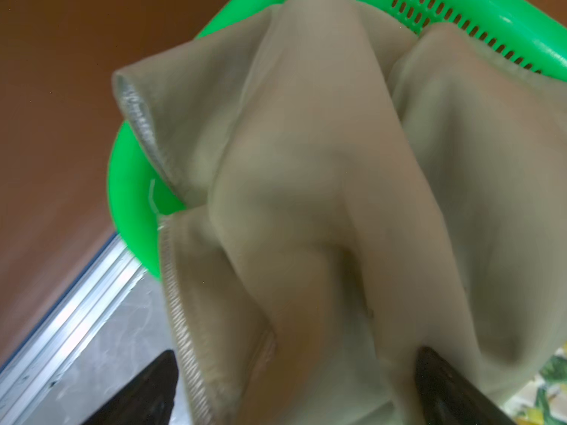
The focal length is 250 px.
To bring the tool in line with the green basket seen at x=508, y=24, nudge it right.
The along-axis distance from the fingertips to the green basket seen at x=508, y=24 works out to 142mm.
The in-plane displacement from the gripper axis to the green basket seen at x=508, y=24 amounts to 139mm to the right and 122mm up.
